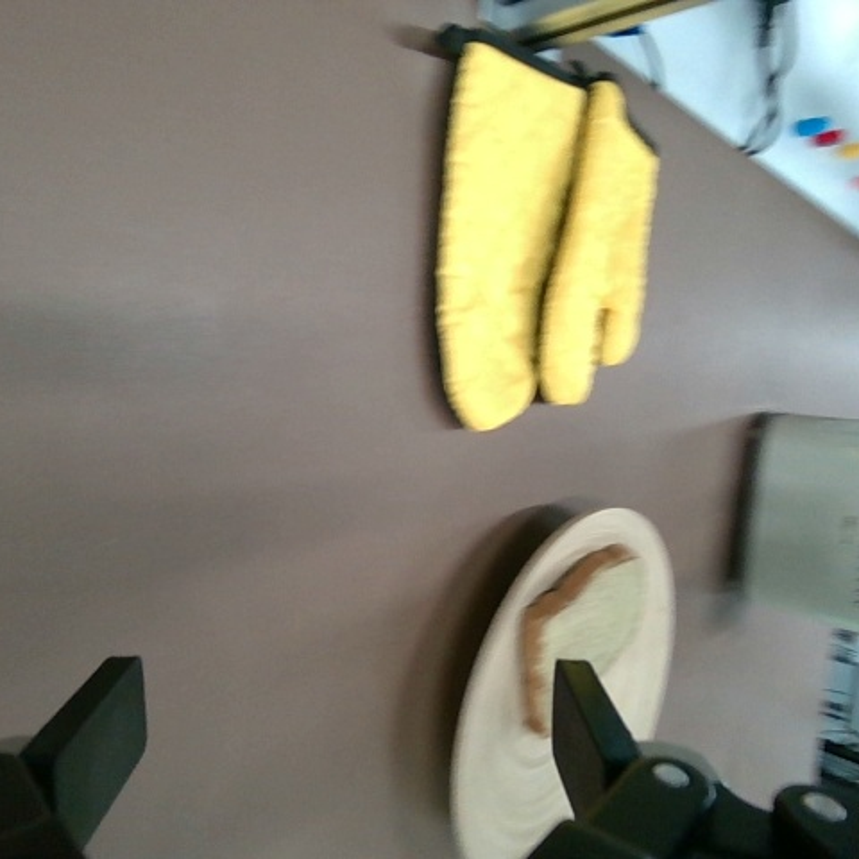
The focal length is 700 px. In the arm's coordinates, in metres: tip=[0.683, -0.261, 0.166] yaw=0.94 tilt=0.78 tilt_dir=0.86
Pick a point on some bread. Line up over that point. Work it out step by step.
Bread: at (587, 616)
Spot straight below the gripper: (77, 552)
Gap right in the picture ≈ 0.357 m
Gap up in the picture ≈ -0.128 m
Picture right, in the arm's axes = (cos(yaw), sin(yaw)) = (cos(0.94), sin(0.94)) = (0.590, 0.808)
Picture up, in the arm's axes = (-sin(yaw), cos(yaw)) = (-0.808, 0.590)
Move = gap right × picture right + gap up × picture up = 0.357 × (0.590, 0.808) + (-0.128) × (-0.808, 0.590) = (0.314, 0.213) m
Target = tip + move = (0.683, -0.261) + (0.314, 0.213) = (0.997, -0.048) m
Length of the move = √(0.314² + 0.213²) = 0.379 m
Lined up already (within 0.02 m)? 0.379 ≥ 0.02, so no
